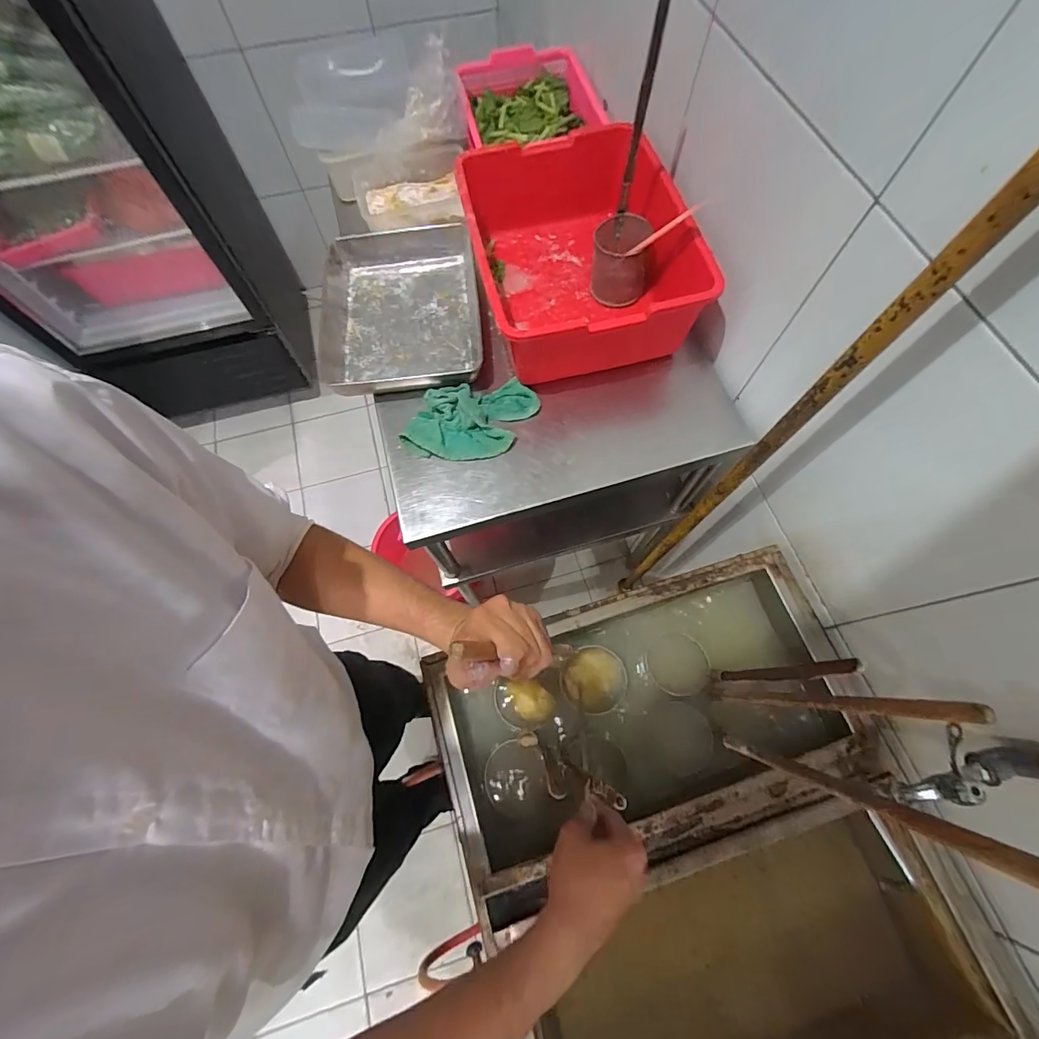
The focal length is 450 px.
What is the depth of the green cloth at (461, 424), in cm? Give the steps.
Opposite edges: (403, 429), (539, 411)
True size ≈ 23.1 cm
Apparent size = √((539 − 403)² + (429 − 411)²) = 137 px
Depth = focal length × true size ÷ apparent size = 450 × 23.1 ÷ 137 = 75.9 cm
